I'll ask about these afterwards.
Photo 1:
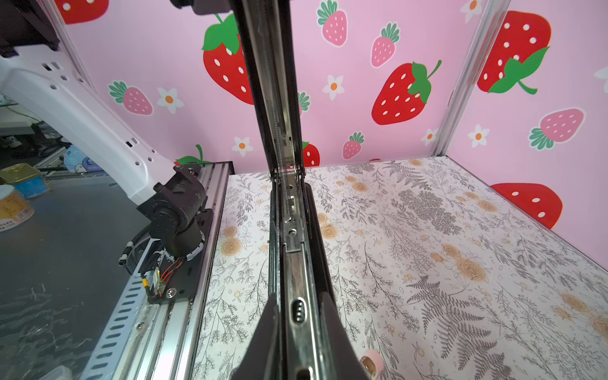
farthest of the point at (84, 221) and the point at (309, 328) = point at (84, 221)
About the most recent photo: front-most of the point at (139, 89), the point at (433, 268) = point at (433, 268)
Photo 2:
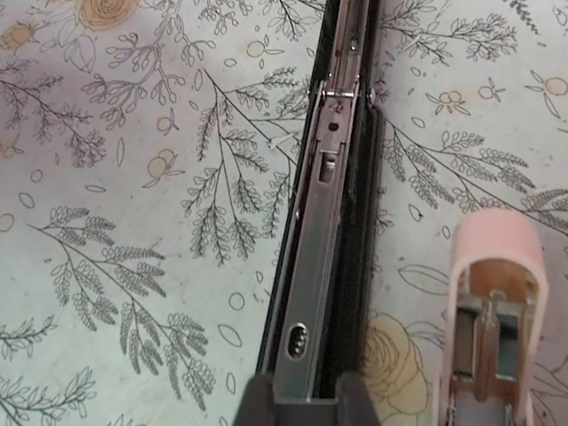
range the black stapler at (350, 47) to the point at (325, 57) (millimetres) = 11
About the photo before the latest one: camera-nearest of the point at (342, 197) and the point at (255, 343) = point at (255, 343)
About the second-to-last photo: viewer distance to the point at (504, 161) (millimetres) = 573
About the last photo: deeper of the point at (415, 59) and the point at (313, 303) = point at (415, 59)
